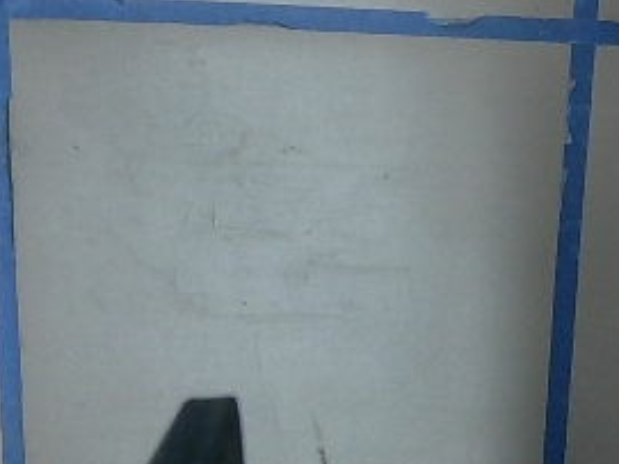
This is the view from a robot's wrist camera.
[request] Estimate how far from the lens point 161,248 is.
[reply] 18.4 in.
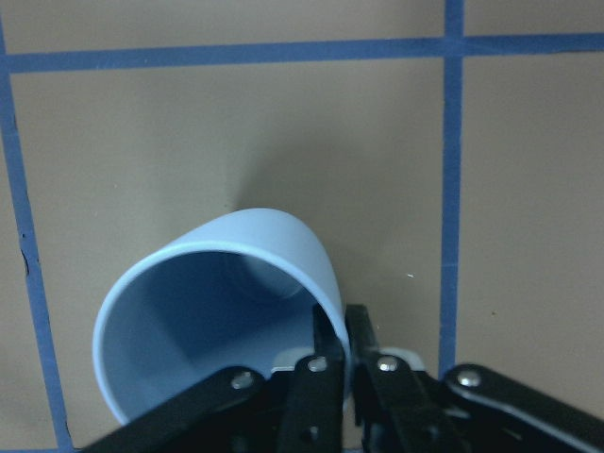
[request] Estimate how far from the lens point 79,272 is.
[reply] 10.0 in.
